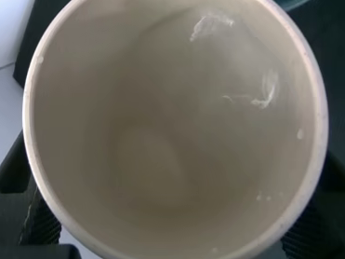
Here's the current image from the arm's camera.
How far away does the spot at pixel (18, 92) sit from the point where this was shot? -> 43.5 centimeters
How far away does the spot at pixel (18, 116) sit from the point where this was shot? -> 42.2 centimeters
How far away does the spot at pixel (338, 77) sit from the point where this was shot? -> 20.9 centimeters
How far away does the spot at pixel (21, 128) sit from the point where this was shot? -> 41.8 centimeters
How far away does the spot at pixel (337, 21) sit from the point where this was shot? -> 19.4 centimeters
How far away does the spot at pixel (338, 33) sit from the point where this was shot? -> 19.7 centimeters
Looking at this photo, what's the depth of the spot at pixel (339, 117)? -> 22.1 centimeters
